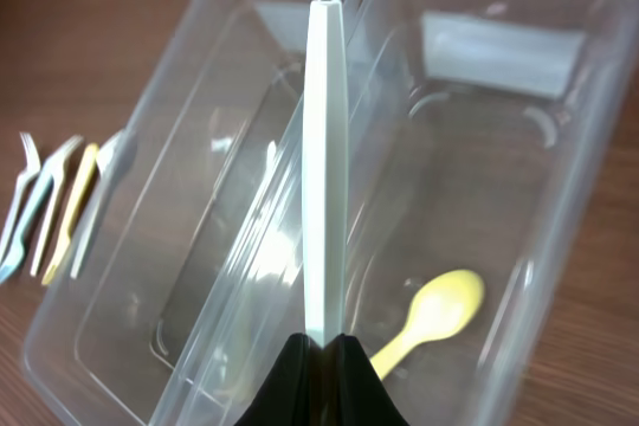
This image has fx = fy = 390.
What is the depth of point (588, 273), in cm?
22.7
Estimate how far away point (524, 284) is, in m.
0.239
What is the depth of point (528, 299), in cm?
23.6
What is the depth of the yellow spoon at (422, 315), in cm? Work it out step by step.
True size: about 2.7 cm
Edges: (412, 299), (437, 340)
Size in the image = sqrt((437 - 412)^2 + (340 - 299)^2) = 48 px
Distance = focal length * true size / size in the image = 390 * 2.7 / 48 = 21.9 cm
